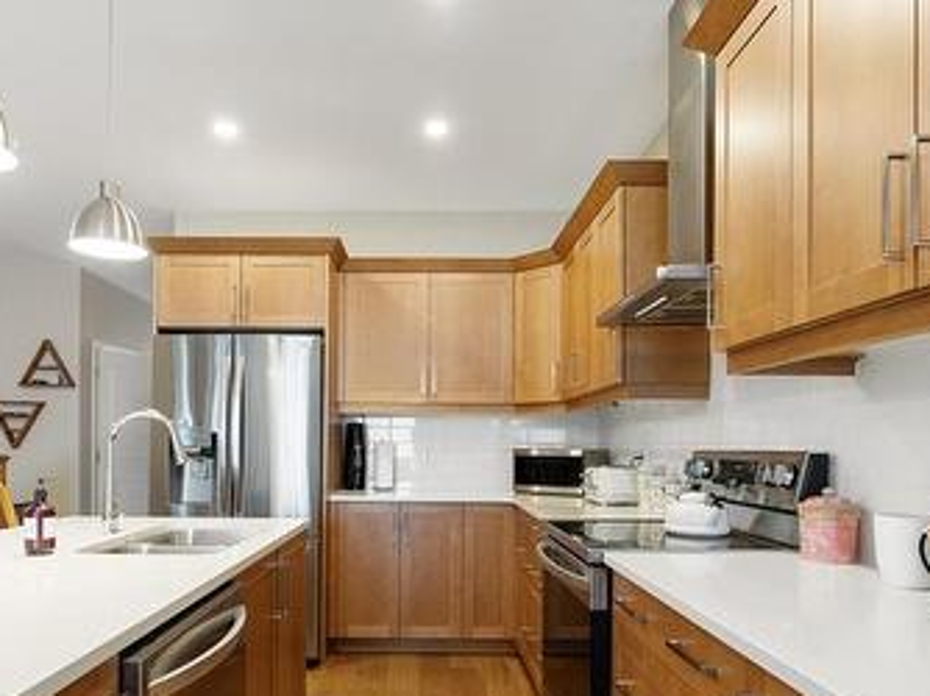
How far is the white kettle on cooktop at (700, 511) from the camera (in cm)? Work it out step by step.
Endpoints: (663, 515), (727, 515)
True size ~ 19.6 cm
Size in pixels = 727 - 663 = 64 px
Focal length ~ 680 px
Distance = focal length * true size / size in pixels = 680 * 19.6 / 64 = 208.3 cm
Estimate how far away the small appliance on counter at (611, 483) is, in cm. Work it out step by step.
Endpoints: (583, 485), (638, 485)
True size ~ 26.9 cm
Size in pixels = 638 - 583 = 55 px
Distance = focal length * true size / size in pixels = 680 * 26.9 / 55 = 332.6 cm
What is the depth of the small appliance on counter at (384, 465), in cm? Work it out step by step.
Endpoints: (384, 438), (384, 492)
True size ~ 33.8 cm
Size in pixels = 492 - 438 = 54 px
Distance = focal length * true size / size in pixels = 680 * 33.8 / 54 = 425.6 cm
